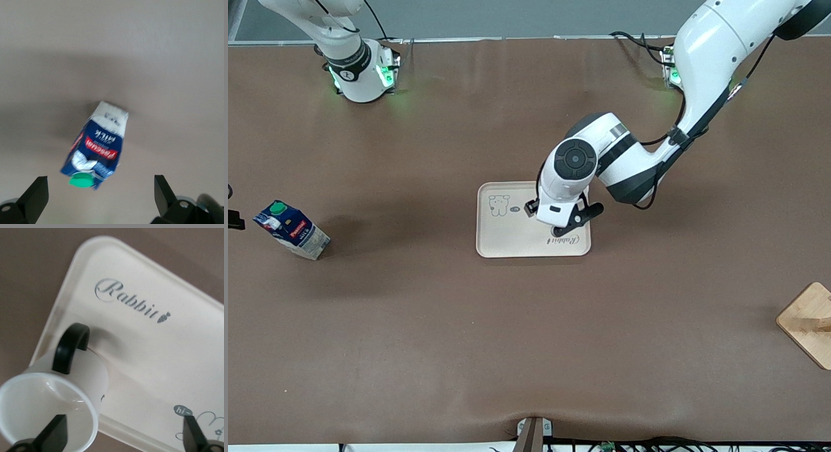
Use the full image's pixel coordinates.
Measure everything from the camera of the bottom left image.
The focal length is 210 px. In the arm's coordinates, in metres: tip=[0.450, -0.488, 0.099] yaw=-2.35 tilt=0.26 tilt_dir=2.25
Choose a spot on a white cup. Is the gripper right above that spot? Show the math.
White cup: pixel (50, 406)
Going straight down, the gripper lands at: (132, 370)
Error right in the image: about -0.100 m
Error up in the image: about -0.038 m
Image right, in the arm's axes = (cos(yaw), sin(yaw)) = (cos(-2.35), sin(-2.35)) = (-0.703, -0.711)
Image up, in the arm's axes = (-sin(yaw), cos(yaw)) = (0.711, -0.703)
Move = error right * image right + error up * image up = -0.100 * (-0.703, -0.711) + (-0.038) * (0.711, -0.703) = (0.043, 0.098) m
Goal = tip + move = (0.450, -0.488) + (0.043, 0.098) = (0.493, -0.390) m
Length of the move = sqrt(0.043^2 + 0.098^2) = 0.107 m
Lined up (within 0.02 m)? 0.107 >= 0.02, so no
